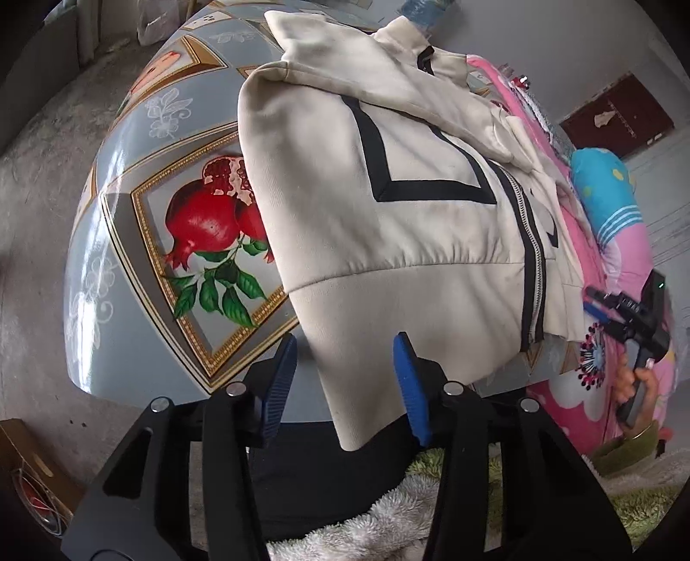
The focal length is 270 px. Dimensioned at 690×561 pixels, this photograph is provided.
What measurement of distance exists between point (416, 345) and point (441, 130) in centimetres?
23.7

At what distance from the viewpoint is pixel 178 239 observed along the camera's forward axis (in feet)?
0.38

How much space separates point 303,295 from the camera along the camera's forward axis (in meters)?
0.13

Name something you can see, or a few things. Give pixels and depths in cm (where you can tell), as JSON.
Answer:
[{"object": "cream zip-up jacket", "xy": [414, 224], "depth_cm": 17.6}, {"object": "table", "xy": [142, 241], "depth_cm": 10.6}, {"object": "blue cushion", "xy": [603, 190]}]

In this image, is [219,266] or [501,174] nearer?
[219,266]

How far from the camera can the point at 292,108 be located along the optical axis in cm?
16.1

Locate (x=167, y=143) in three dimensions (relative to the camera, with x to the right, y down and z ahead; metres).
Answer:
(-0.110, -0.081, 0.121)

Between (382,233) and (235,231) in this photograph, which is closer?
(235,231)

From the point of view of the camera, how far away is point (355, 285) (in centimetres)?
13.7

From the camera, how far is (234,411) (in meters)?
0.06

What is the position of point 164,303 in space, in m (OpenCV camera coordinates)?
(-0.087, 0.013, 0.105)

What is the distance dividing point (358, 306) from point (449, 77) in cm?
50.0

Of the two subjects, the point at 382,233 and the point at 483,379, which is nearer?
the point at 382,233

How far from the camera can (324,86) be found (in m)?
0.18

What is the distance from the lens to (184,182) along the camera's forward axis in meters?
0.12

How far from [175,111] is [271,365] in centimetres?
17.4

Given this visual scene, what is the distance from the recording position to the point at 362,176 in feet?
0.56

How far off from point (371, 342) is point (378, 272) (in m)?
0.04
